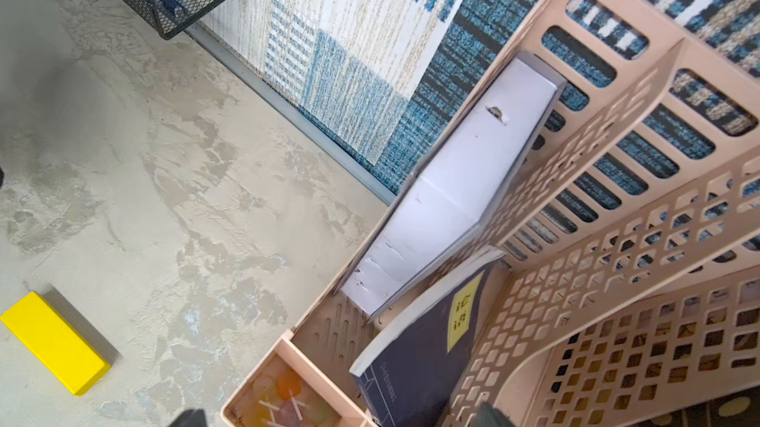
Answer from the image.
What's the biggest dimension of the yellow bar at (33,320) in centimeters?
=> 9.4
